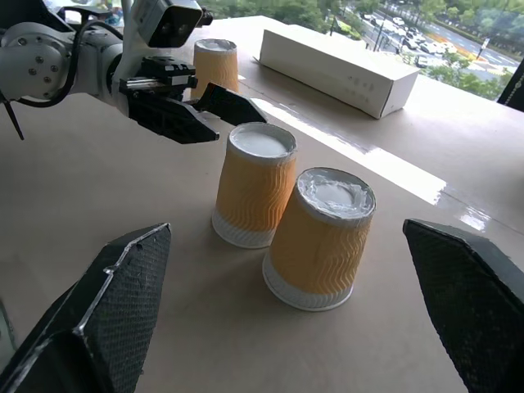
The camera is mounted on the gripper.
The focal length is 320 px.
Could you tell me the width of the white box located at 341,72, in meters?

I'd put it at 0.100 m.

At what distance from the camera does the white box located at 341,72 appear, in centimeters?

About 51.3 cm.

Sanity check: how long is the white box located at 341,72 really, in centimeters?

That's around 27.9 cm.

